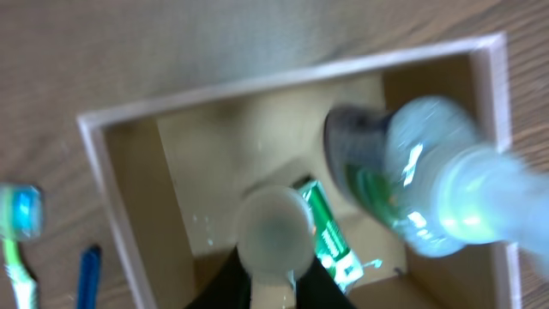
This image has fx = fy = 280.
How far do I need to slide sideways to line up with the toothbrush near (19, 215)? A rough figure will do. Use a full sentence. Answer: The TCP must translate sideways to align with the toothbrush near (19, 215), by 18 centimeters to the left.
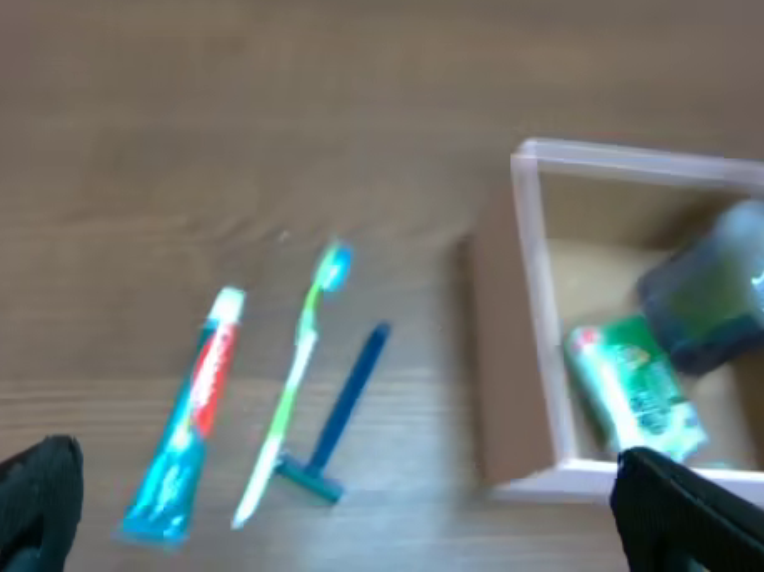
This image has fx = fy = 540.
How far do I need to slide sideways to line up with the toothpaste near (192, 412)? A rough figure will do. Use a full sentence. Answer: The TCP must translate sideways to align with the toothpaste near (192, 412), by 9 centimeters to the left.
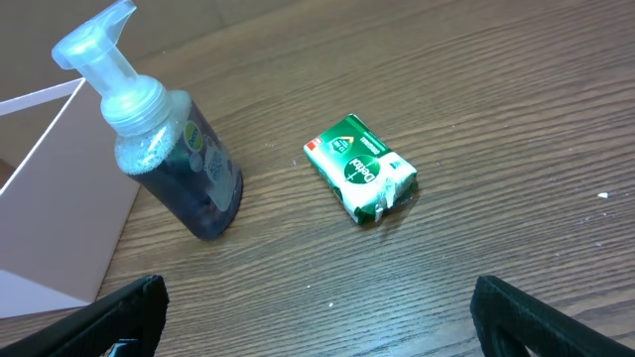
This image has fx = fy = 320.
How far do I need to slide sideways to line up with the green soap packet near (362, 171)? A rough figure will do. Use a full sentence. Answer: The TCP must translate sideways to align with the green soap packet near (362, 171), by 4 centimeters to the right.
